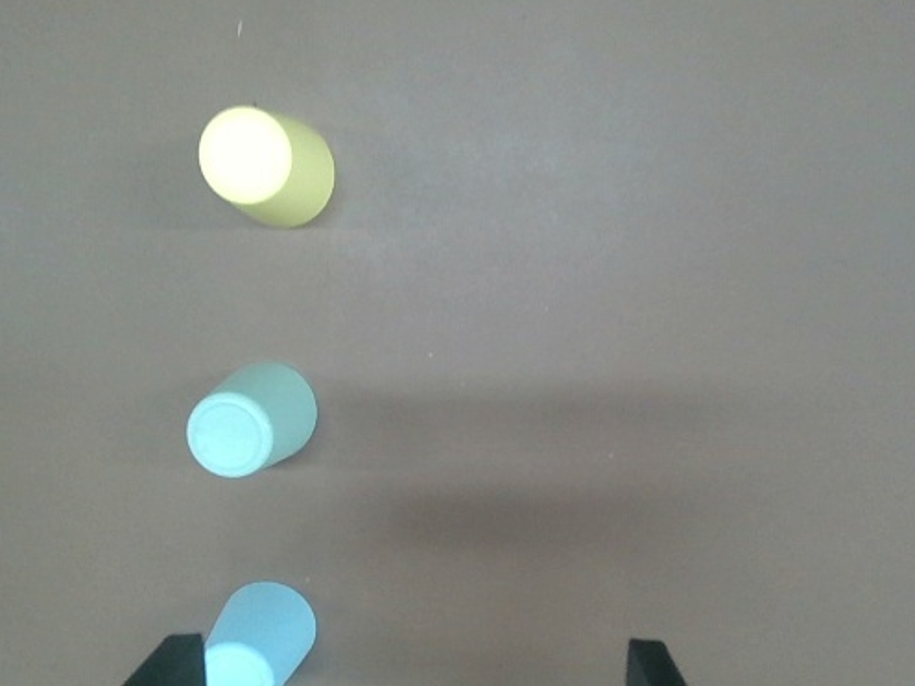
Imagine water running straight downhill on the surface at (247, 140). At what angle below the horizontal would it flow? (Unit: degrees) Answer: 4 degrees
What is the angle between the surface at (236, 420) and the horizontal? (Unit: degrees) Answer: 3 degrees
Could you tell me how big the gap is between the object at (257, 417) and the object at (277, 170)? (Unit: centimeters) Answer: 9.6 centimeters
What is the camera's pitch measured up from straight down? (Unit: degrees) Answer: 6 degrees
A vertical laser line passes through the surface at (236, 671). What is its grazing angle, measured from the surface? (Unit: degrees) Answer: 82 degrees
